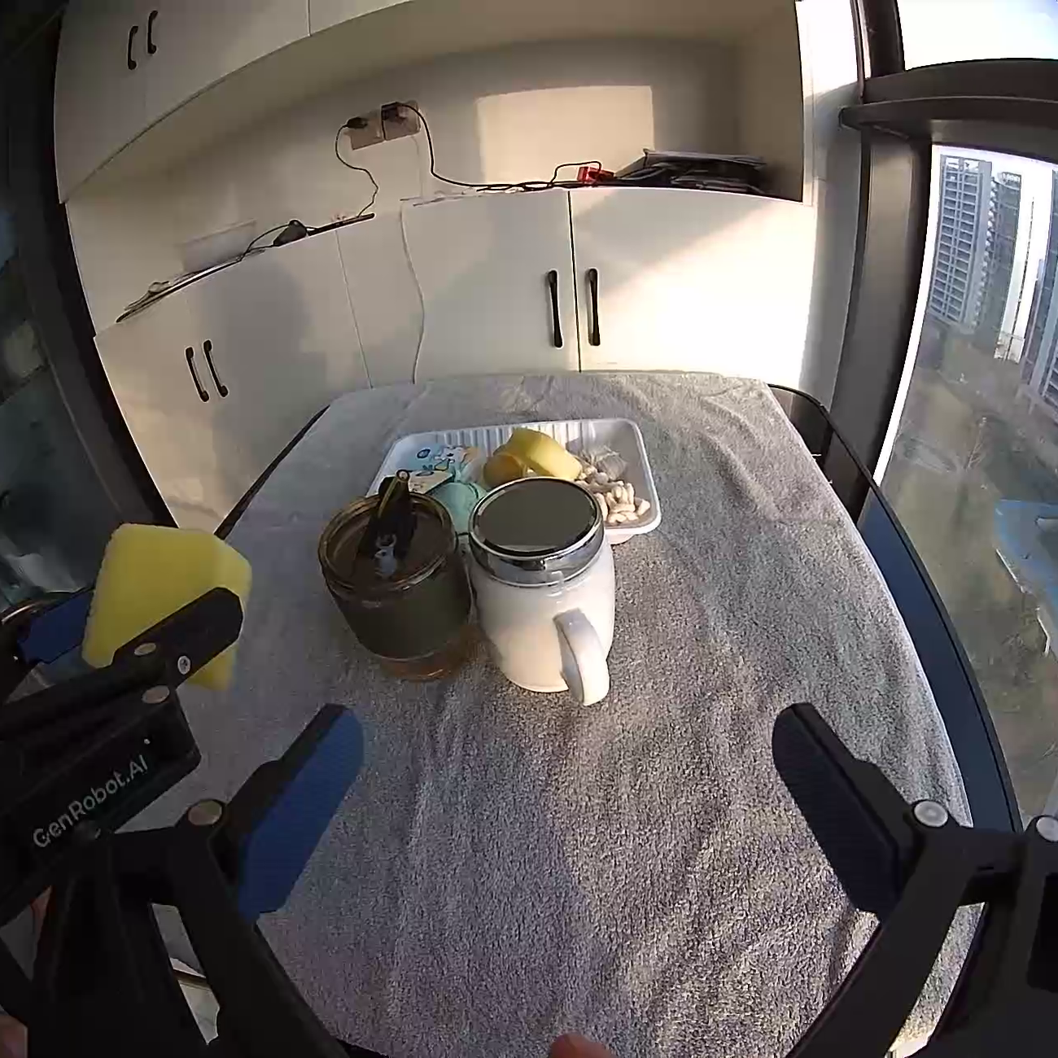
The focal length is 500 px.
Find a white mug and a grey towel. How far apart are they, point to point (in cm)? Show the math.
White mug: at (539, 548), depth ≈ 25.5 cm
Grey towel: at (530, 868), depth ≈ 24.0 cm
Offset across the image ≈ 17.6 cm
Depth offset = 25.5 - 24.0 = 1.5 cm
Straight-line distance = sqrt(offset across the image^2 + depth offset^2) = sqrt(17.6^2 + 1.5^2) = 17.7 cm
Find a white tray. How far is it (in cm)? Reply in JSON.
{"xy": [579, 435], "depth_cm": 53.4}
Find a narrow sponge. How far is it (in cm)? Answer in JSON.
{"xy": [155, 570], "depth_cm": 12.9}
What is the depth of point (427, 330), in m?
0.743
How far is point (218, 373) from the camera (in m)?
0.785
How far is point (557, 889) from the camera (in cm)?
23.0
